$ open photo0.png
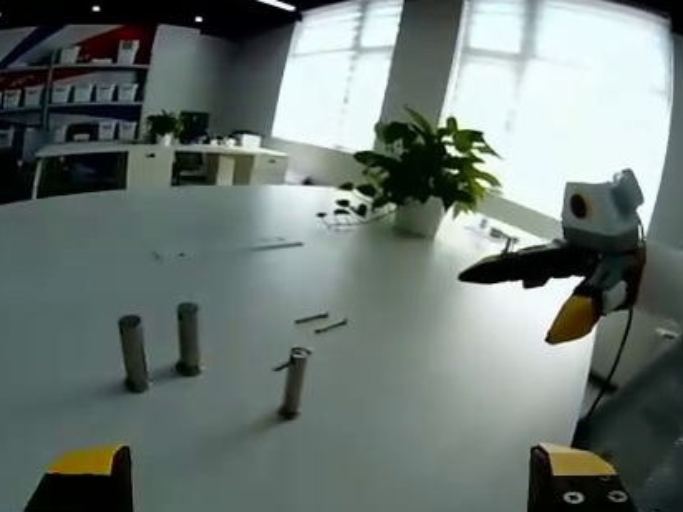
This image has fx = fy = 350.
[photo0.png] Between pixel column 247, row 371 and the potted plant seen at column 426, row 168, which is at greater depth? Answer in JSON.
{"answer": "potted plant seen at column 426, row 168"}
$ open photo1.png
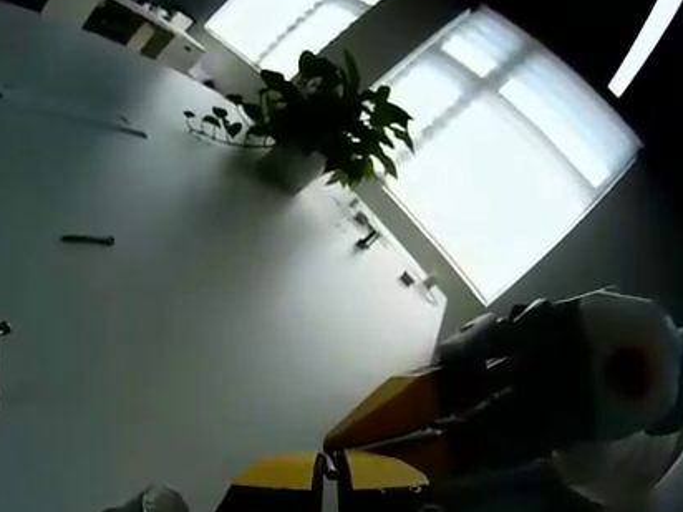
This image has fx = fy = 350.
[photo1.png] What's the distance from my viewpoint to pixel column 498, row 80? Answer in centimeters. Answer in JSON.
{"answer_cm": 226.2}
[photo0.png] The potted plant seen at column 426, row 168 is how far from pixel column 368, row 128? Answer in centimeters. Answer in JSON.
{"answer_cm": 262.3}
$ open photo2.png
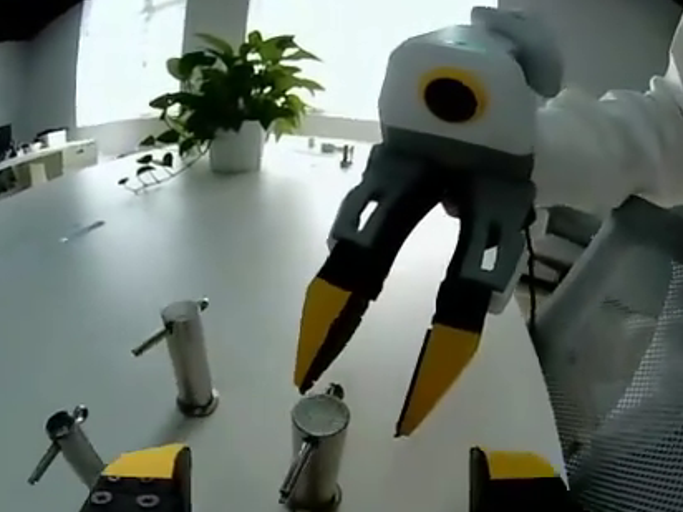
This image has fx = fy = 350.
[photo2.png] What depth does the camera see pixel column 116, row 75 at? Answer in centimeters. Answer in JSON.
{"answer_cm": 274.3}
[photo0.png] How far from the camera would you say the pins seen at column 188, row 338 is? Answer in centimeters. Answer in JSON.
{"answer_cm": 27.1}
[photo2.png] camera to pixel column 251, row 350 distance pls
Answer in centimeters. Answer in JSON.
{"answer_cm": 23.0}
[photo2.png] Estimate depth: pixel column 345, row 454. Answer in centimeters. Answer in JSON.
{"answer_cm": 16.0}
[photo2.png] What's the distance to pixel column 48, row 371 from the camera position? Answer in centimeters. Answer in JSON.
{"answer_cm": 17.0}
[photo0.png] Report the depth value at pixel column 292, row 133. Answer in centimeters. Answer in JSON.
{"answer_cm": 411.3}
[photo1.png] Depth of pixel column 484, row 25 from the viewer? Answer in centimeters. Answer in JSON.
{"answer_cm": 227.4}
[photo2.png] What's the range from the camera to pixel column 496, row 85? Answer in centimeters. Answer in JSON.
{"answer_cm": 11.9}
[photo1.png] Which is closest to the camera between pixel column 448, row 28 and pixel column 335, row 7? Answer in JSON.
{"answer": "pixel column 448, row 28"}
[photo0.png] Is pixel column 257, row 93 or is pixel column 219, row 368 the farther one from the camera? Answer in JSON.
{"answer": "pixel column 257, row 93"}
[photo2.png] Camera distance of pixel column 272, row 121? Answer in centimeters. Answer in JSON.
{"answer_cm": 72.9}
